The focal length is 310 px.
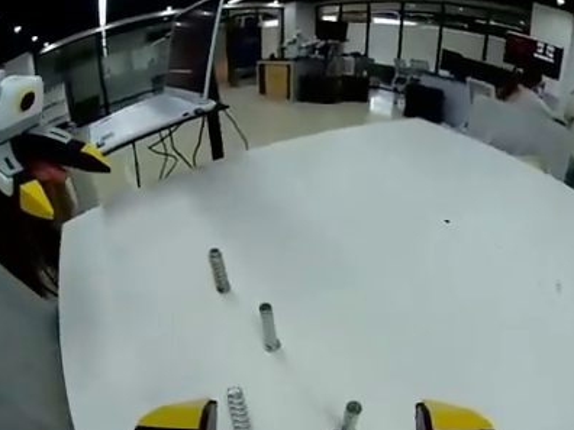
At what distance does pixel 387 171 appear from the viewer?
0.627 m

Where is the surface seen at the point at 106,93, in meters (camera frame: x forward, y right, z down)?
(4.966, -3.512, -2.549)

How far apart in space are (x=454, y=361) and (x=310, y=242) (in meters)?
0.244

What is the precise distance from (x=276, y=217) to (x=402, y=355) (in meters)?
0.287

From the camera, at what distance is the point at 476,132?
3.410 feet

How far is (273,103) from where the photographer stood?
4827 millimetres

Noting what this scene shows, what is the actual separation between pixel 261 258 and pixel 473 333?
275mm

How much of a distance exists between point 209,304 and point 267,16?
6481 mm

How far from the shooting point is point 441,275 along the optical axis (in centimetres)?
35.2

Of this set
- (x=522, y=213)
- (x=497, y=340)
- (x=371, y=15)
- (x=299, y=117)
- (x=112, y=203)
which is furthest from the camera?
(x=371, y=15)

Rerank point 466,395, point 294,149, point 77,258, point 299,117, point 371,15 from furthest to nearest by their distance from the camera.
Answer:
point 371,15 > point 299,117 > point 294,149 > point 77,258 > point 466,395

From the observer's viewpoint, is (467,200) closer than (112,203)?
Yes

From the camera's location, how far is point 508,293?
0.315 metres

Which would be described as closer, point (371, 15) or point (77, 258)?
point (77, 258)

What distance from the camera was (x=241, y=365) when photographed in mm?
262

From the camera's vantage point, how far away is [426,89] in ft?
12.952

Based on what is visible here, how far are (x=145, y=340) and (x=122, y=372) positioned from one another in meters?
0.046

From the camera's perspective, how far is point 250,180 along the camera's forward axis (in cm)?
60.5

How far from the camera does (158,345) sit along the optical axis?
284 mm

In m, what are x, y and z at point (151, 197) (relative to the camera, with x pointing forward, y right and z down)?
(0.581, -0.273, -0.044)

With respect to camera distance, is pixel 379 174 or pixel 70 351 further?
pixel 379 174

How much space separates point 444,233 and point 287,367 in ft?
1.048

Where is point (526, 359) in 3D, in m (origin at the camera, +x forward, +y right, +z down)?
(0.229, 0.260, 0.144)
